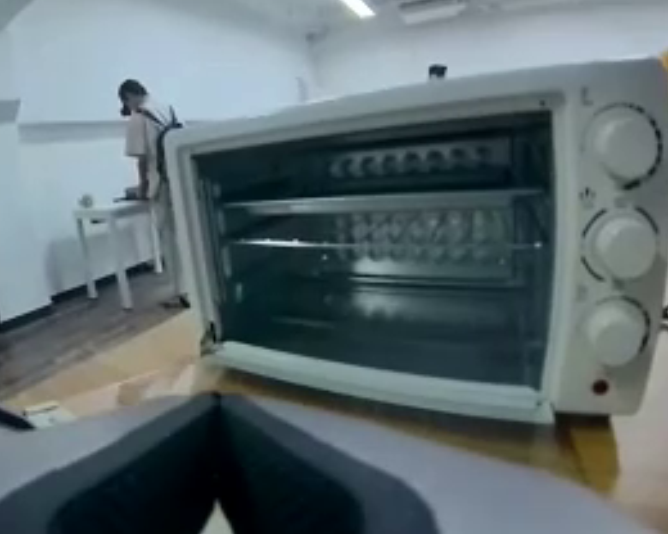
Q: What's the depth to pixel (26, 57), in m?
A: 1.964
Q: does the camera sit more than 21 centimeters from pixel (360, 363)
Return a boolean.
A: true
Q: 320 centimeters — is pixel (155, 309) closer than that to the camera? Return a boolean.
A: true
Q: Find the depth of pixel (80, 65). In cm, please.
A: 237.8
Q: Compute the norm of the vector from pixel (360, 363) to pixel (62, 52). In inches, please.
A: 129.3
